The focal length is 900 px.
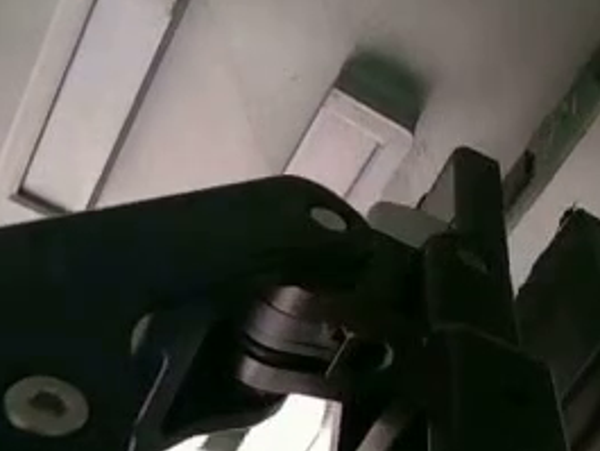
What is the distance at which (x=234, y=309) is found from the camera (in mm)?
104

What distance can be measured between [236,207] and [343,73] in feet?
0.223

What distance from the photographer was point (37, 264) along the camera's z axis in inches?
3.59

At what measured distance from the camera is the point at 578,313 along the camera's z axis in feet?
0.428

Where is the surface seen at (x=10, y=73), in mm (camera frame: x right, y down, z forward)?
(-55, -29, 187)

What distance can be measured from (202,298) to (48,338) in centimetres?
1.7

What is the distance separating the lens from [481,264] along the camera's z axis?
119 mm

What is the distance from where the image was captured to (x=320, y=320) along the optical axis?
0.108 meters

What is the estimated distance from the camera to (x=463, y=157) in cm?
14.9

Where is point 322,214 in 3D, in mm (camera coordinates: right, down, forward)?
(3, -1, 118)

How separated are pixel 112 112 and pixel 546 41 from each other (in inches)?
3.23

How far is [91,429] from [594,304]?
0.082 meters

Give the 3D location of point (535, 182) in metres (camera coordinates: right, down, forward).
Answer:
(0.043, -0.008, 0.160)

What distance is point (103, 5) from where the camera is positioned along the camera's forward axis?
0.166m

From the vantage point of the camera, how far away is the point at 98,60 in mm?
172

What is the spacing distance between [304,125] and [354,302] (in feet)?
0.255

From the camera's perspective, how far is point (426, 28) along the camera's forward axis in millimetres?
167

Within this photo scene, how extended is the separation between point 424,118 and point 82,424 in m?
0.115
